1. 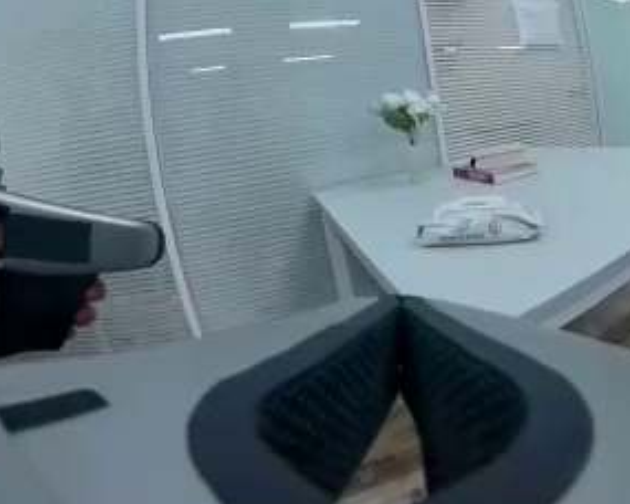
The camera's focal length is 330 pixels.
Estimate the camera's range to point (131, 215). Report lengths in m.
1.24 metres from the camera.

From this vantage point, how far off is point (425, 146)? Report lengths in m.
1.29 metres or so.

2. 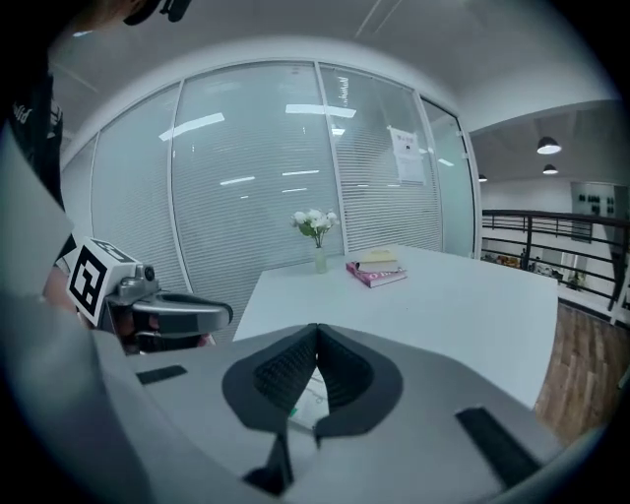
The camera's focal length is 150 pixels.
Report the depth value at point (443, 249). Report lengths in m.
About 1.31 metres.

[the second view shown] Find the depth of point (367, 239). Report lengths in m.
Roughly 1.06 metres from the viewpoint.

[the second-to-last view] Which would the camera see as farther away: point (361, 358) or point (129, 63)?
I think point (129, 63).

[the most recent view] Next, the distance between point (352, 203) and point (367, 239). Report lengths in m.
My estimate is 0.29 metres.

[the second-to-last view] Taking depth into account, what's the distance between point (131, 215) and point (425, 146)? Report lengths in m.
Around 1.18 metres.

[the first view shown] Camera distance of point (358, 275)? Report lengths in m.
It's about 1.35 metres away.

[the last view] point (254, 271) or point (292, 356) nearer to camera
Point (292, 356), I think.

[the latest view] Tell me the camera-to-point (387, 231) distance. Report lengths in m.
1.10 metres.

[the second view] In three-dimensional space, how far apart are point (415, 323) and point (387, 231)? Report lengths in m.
Just about 0.93 metres.

